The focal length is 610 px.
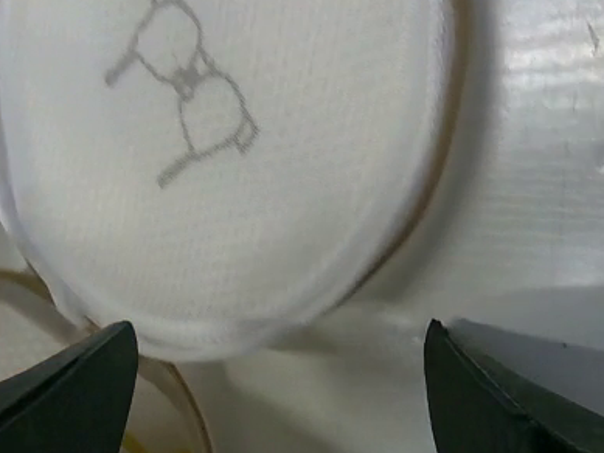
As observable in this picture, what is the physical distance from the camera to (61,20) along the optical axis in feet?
0.65

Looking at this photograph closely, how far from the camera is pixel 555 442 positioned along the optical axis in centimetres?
7.7

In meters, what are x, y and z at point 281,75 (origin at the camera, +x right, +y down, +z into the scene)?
(-0.005, -0.040, 0.166)

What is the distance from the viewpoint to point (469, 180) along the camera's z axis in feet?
0.45

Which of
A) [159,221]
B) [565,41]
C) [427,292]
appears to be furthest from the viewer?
[159,221]

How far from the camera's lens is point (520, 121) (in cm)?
12.7

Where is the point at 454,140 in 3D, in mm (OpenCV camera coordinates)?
(34, -19, 138)

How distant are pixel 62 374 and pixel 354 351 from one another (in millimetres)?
83

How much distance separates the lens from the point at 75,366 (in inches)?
4.33

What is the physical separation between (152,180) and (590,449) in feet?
0.48

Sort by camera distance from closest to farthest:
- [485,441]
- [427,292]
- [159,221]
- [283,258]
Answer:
[485,441], [427,292], [283,258], [159,221]

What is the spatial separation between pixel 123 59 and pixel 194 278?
0.07 m

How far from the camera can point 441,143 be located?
0.14 meters

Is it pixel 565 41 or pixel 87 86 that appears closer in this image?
pixel 565 41

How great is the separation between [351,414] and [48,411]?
0.10 meters

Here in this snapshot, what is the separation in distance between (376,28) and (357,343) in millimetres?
81

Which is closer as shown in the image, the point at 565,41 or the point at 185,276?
the point at 565,41

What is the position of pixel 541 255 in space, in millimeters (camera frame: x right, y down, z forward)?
(50, 6, 128)

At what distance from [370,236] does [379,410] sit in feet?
0.16

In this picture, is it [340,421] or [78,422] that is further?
[340,421]

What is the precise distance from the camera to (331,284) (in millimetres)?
160

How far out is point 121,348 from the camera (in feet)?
0.45

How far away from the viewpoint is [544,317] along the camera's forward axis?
0.13 meters
